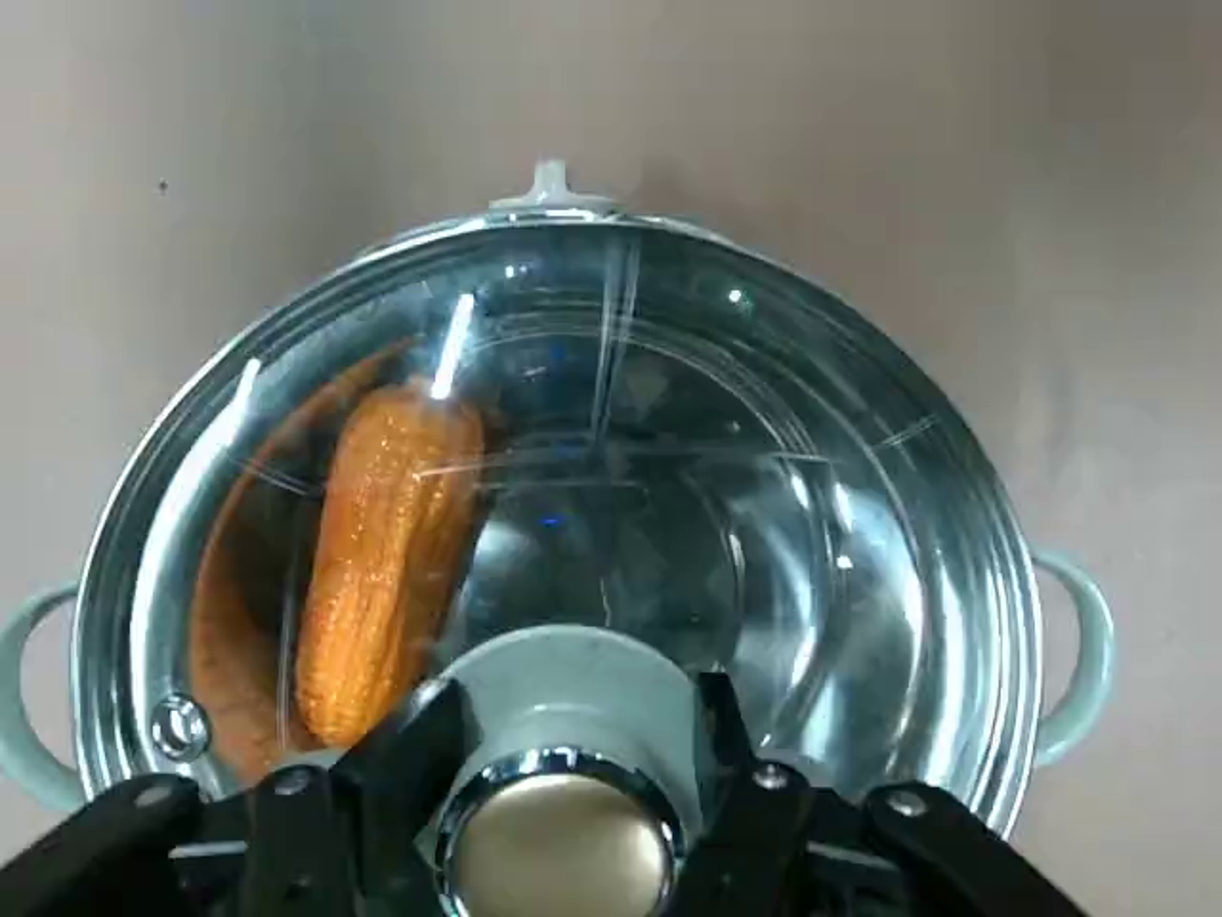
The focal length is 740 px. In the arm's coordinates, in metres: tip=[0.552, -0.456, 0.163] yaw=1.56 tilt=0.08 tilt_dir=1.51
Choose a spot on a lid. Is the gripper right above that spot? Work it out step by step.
Lid: at (631, 461)
Going straight down, the gripper lands at: (575, 709)
Offset right in the picture ~ 0.022 m
Offset up in the picture ~ 0.037 m
Picture right, in the arm's axes = (cos(yaw), sin(yaw)) = (cos(1.56), sin(1.56)) = (0.011, 1.000)
Picture up, in the arm's axes = (-sin(yaw), cos(yaw)) = (-1.000, 0.011)
Move = offset right * picture right + offset up * picture up = 0.022 * (0.011, 1.000) + 0.037 * (-1.000, 0.011) = (-0.037, 0.022) m
New position = tip + move = (0.552, -0.456) + (-0.037, 0.022) = (0.515, -0.434) m
Length of the move = sqrt((-0.037)**2 + 0.022**2) = 0.043 m
Lined up (within 0.02 m)? 0.043 >= 0.02, so no
